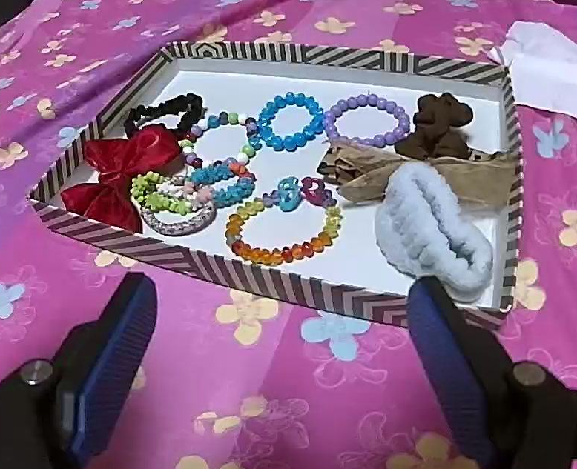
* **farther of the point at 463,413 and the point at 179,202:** the point at 179,202
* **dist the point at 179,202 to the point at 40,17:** 0.580 meters
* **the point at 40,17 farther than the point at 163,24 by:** 0.090 meters
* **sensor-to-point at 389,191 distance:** 0.258 meters
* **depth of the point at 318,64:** 0.388 meters
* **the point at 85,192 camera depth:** 0.311 meters
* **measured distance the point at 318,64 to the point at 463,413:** 0.359 meters
